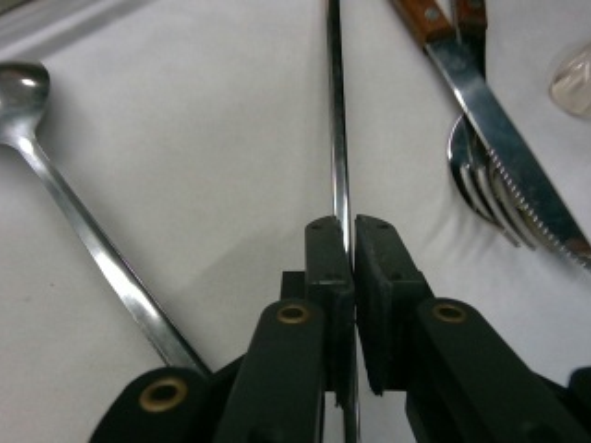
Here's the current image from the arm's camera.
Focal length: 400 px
Report the depth value at the thin metal rod near column 335, row 111.
[A] 5.7 inches
[B] 11.0 inches
Answer: A
Range to pixel column 475, row 189?
[A] 5.4 inches
[B] 11.2 inches
[C] 2.6 inches
Answer: A
What's the z-distance of pixel column 532, row 239 from the camera?
[A] 8.7 inches
[B] 5.2 inches
[C] 3.2 inches
Answer: B
does the camera sit more than 2 inches from pixel column 133, row 133
[A] No
[B] Yes
Answer: B
Quick one: depth of pixel column 15, row 47?
[A] 10.5 inches
[B] 6.0 inches
Answer: B
What's the distance from my viewpoint to pixel column 154, row 141?
[A] 3.2 inches
[B] 5.5 inches
Answer: B
So how far away from us is pixel column 566, row 128 in this picture?
[A] 2.8 inches
[B] 6.1 inches
Answer: B
Estimate the camera's range to pixel column 202, row 397.
[A] 1.4 inches
[B] 3.1 inches
[C] 1.0 inches
[D] 2.1 inches
Answer: D
